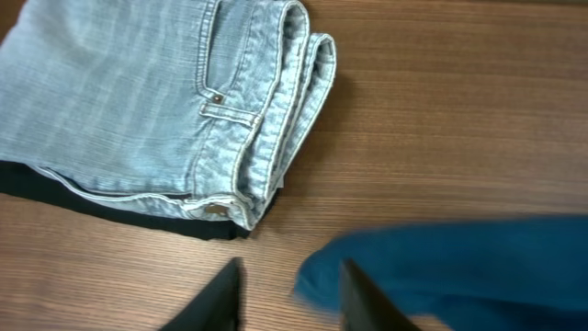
Operator: If I drew a straight line from the surface at x=272, y=59 to the surface at x=112, y=201, how long would it be? Roughly is fine.
Robot: 16 centimetres
Operator: How far into the scene is the surface at x=175, y=39, counting from the camera? Roughly is fine.
Robot: 28 centimetres
Operator: How much distance separates the camera from the surface at x=370, y=134? Roughly is fine.
Robot: 30 centimetres
